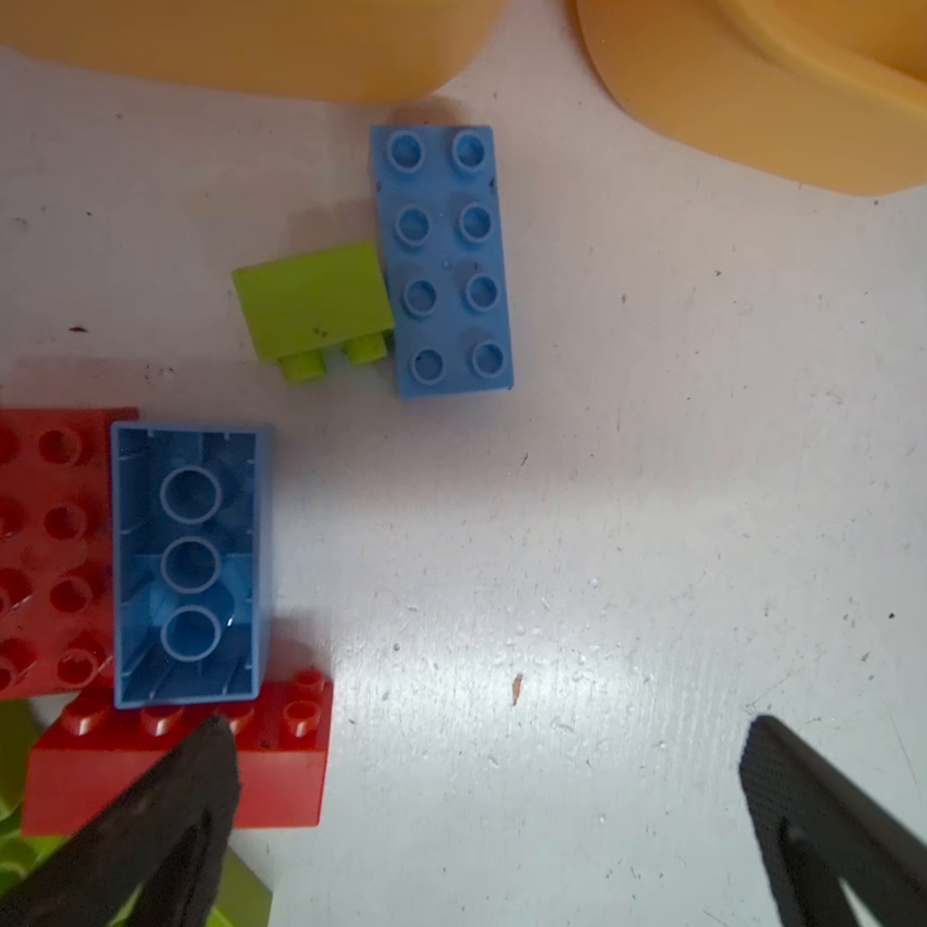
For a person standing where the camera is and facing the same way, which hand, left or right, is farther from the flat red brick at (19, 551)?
right
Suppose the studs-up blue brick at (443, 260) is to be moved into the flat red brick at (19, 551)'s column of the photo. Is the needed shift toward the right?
no
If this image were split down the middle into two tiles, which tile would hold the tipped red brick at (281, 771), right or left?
left
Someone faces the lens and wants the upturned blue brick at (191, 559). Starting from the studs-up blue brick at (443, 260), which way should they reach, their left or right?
right
